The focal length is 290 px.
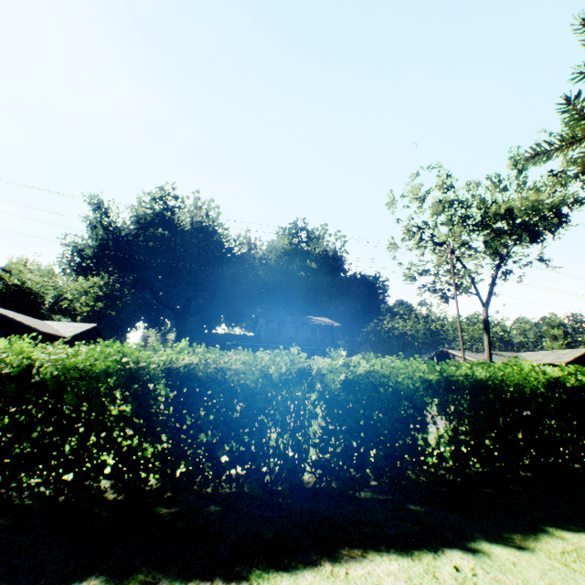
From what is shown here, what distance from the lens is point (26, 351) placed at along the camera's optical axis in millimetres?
3322

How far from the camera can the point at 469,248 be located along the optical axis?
1246 inches

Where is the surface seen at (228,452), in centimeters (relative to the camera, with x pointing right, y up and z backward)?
(-74, -182, -334)

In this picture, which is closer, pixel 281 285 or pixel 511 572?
pixel 511 572

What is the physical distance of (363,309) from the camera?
209 feet

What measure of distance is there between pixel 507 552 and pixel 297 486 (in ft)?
7.95

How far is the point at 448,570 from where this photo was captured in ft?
7.91

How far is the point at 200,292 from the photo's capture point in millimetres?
59500

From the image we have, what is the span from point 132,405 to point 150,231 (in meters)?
48.4

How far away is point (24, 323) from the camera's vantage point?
24125mm

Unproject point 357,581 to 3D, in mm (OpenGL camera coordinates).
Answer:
(502, -2222, -2246)

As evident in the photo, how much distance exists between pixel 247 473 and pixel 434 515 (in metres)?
2.24

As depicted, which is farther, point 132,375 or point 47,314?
point 47,314

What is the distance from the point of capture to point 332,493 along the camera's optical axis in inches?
144

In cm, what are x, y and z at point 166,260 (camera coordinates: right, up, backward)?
(-2058, 516, -4791)

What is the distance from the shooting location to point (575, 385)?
502 cm

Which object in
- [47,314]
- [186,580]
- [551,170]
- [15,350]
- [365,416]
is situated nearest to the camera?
[186,580]

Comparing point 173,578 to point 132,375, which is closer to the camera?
point 173,578

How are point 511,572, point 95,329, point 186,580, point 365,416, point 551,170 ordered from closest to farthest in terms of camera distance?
1. point 186,580
2. point 511,572
3. point 365,416
4. point 551,170
5. point 95,329

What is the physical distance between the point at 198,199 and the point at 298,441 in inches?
2185

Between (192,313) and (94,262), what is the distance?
19808 mm

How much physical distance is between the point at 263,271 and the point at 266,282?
437 cm

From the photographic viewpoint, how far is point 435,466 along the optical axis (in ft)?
12.7
